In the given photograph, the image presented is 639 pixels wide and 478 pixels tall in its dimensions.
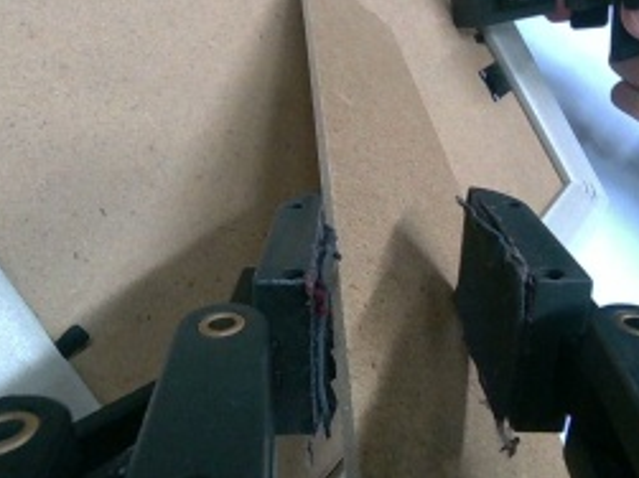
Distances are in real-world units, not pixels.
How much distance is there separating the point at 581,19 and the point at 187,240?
0.669 feet

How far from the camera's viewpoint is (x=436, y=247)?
5.16 inches

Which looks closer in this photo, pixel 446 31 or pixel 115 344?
pixel 115 344

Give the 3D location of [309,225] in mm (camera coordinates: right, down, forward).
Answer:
(-2, -2, 93)

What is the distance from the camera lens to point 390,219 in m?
0.121

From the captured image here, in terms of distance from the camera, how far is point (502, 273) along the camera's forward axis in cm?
8.4

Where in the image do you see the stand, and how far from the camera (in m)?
(367,169), 0.132 m

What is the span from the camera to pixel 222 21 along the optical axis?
17.3 cm

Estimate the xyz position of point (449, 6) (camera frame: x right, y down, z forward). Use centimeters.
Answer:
(5.9, -10.6, 24.4)

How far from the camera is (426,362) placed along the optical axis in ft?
0.312

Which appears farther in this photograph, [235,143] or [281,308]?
[235,143]

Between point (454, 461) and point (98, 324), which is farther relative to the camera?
point (98, 324)

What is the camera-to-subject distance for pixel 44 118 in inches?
5.37

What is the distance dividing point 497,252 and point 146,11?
0.415 feet

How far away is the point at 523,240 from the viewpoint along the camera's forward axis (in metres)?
0.085

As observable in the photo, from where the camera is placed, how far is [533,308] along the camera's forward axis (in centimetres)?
7.5

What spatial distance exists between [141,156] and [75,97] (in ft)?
0.078

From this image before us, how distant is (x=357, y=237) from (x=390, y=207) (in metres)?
0.026
